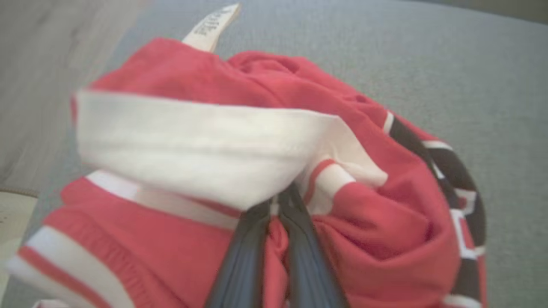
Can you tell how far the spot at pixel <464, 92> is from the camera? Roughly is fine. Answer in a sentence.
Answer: The spot at pixel <464, 92> sits about 0.15 m away.
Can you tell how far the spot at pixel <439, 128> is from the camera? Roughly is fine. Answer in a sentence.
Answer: The spot at pixel <439, 128> sits about 0.14 m away.
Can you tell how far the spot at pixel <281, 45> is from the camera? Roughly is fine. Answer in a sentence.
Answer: The spot at pixel <281, 45> sits about 0.17 m away.
